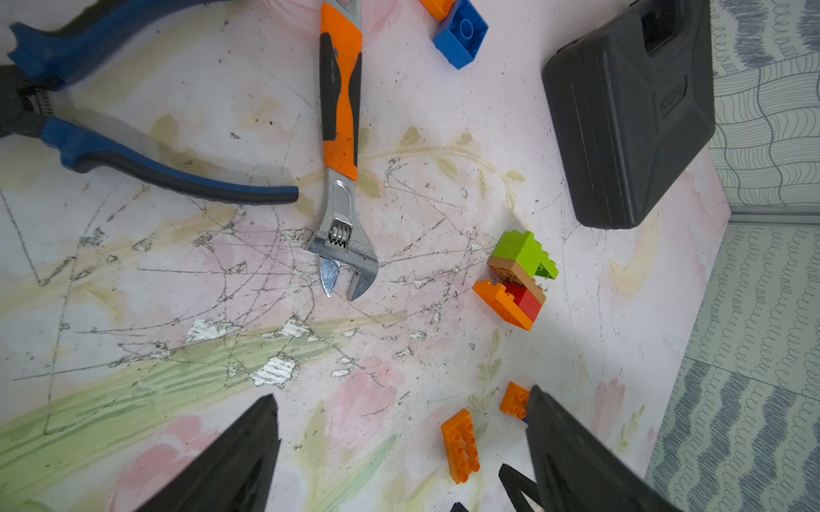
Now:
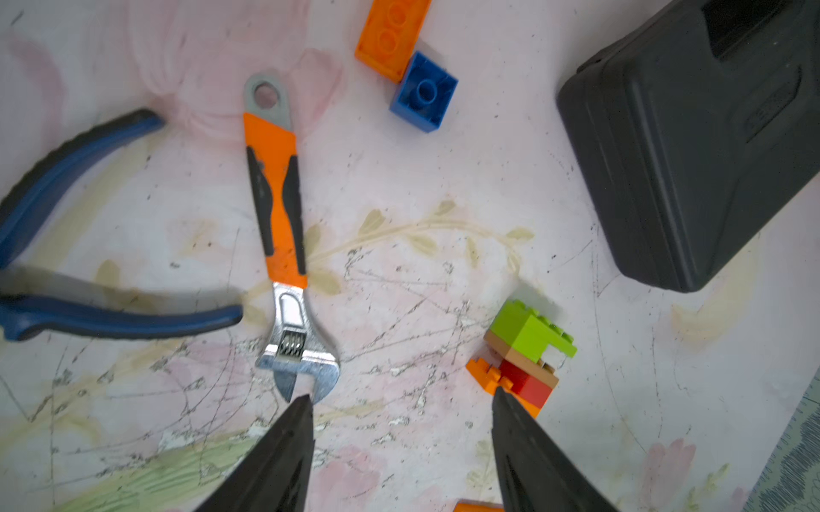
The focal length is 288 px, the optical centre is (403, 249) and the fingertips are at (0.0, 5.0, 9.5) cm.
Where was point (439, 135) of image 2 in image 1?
[464, 76]
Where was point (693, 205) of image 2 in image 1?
[635, 154]
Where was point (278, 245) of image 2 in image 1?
[340, 132]
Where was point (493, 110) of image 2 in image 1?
[501, 67]
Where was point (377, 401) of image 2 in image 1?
[401, 312]
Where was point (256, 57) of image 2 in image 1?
out of view
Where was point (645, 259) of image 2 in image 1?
[602, 201]
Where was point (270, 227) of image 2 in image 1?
[335, 112]
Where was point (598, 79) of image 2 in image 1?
[579, 49]
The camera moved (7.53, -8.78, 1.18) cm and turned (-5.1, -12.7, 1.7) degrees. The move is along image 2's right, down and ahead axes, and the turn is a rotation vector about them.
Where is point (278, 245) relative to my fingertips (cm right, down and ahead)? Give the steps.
In image 1: (340, 132)
Lens distortion: small
Without the rotation = (340, 132) rotated by (5.1, 12.7, -1.7) degrees = (400, 105)
Shift in y = 105 - 245 = -140 px
Pixels from centre = 105 - 249 = -144 px
Depth = (focal length * move down - pixels from centre * move ahead) / shift = (288 * (-8.78) - (-144) * 1.18) / (-140) = (-2528.64 - (-169.92)) / (-140) = -2358.72 / (-140) = 16.8 cm
Right of the camera = (x - centre x) * depth / focal length = (278 - 403) * 16.8 / 288 = -7.3 cm
Down from the camera = (y - centre y) * depth / focal length = (245 - 249) * 16.8 / 288 = -0.2 cm
From the fingertips = (right, down, depth) - fingertips = (-7.3, -0.2, 16.8) - (0.0, 5.0, 9.5) = (-7.3, -5.2, 7.3) cm
Between the fingers? no
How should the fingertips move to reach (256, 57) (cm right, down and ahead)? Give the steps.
In image 1: out of view, so can't triangulate
Depth ≈ 16.8 cm
Right of the camera ≈ -8.6 cm
Down from the camera ≈ -10.5 cm
From the fingertips = (right, down, depth) - fingertips = (-8.6, -10.5, 16.8) - (0.0, 5.0, 9.5) = (-8.6, -15.5, 7.3) cm
Between the fingers? no
